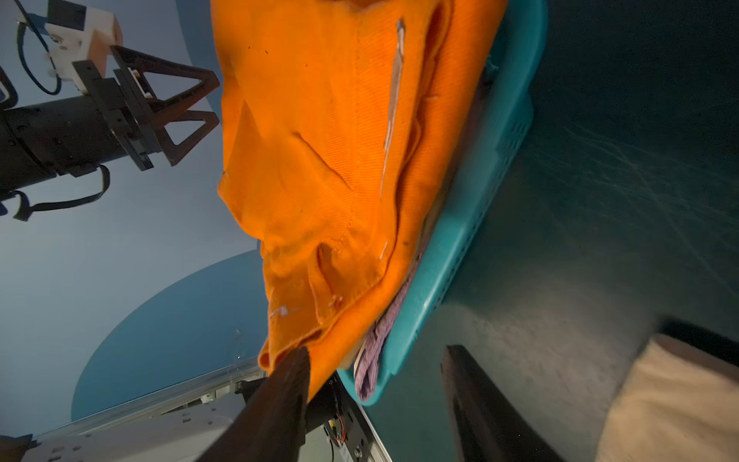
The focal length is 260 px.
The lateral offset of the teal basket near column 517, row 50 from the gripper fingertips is 2.0 inches right.
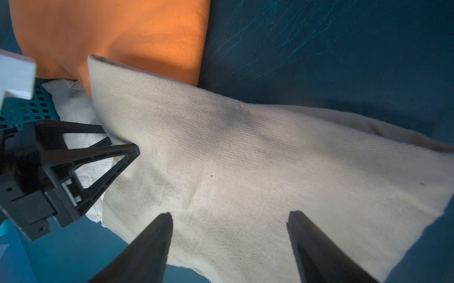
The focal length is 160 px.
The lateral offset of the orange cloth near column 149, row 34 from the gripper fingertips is 3.5 inches left.
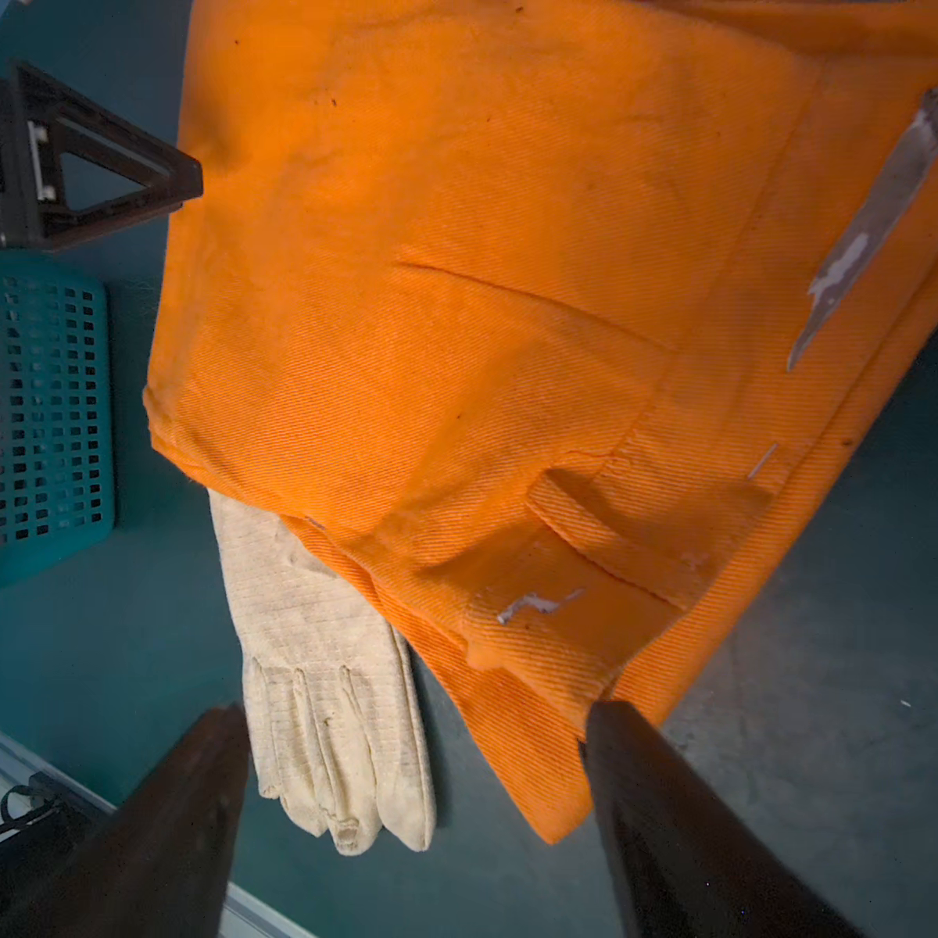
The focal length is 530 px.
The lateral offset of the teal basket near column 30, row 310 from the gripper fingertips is 10.2 inches left.
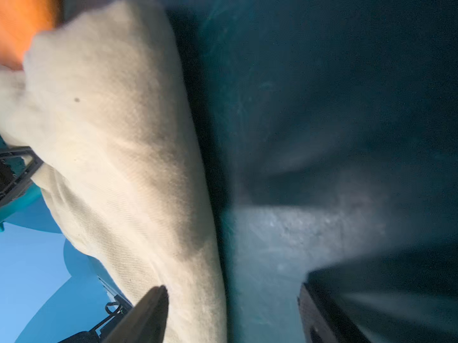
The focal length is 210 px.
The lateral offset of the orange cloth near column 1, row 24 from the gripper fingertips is 6.3 inches left.
